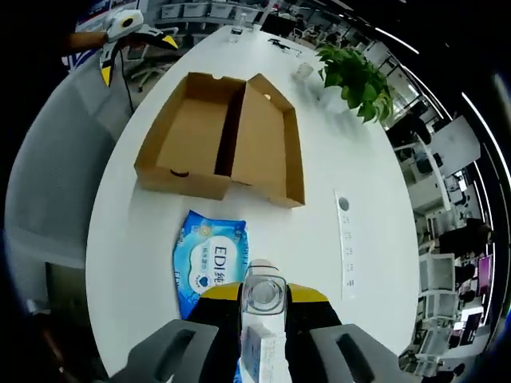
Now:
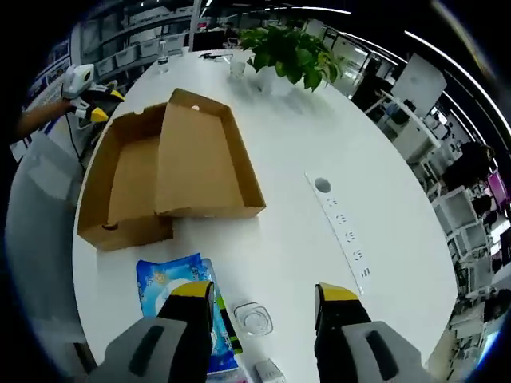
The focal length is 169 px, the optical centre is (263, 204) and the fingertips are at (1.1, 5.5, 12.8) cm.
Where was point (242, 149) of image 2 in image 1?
[298, 151]
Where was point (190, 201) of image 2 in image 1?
[253, 179]
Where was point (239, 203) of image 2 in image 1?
[283, 193]
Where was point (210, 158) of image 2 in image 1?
[271, 148]
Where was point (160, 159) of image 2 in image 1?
[238, 135]
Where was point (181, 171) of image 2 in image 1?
[252, 152]
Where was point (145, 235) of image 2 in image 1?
[202, 191]
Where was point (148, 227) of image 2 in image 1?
[212, 187]
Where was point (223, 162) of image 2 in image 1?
[279, 155]
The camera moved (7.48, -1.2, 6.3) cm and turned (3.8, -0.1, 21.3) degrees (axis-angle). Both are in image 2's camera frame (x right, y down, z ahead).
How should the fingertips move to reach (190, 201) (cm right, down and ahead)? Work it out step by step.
Match in image 1: (253, 179)
Lens distortion: too large to triangulate
Depth ≈ 22.0 cm
Right of the camera ≈ -10.1 cm
Down from the camera ≈ -0.5 cm
From the fingertips = (right, down, depth) - fingertips = (-10.1, -0.5, 22.0) - (1.1, 5.5, 12.8) = (-11.2, -6.0, 9.2) cm
Would closing now pinch that exact spot? no
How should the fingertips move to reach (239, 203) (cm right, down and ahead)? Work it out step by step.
Match in image 1: (283, 193)
Lens distortion: small
Corrected for the turn = (283, 193) rotated by (-3.8, 0.1, -21.3) degrees = (280, 197)
Shift in x = 280 - 239 = 41 px
Pixels from centre = 280 - 263 = 17 px
Depth = (focal length × move right - pixels from centre × move ahead) / shift = (169 × 7.48 - 17 × 6.3) / 41 = (1264.12 - 107.1) / 41 = 1157.02 / 41 = 28.2 cm
Right of the camera = (x - centre x) × depth / focal length = (239 - 263) × 28.2 / 169 = -4.0 cm
Down from the camera = (y - centre y) × depth / focal length = (203 - 204) × 28.2 / 169 = -0.2 cm
From the fingertips = (right, down, depth) - fingertips = (-4.0, -0.2, 28.2) - (1.1, 5.5, 12.8) = (-5.1, -5.7, 15.4) cm
Would closing now pinch that exact spot? no
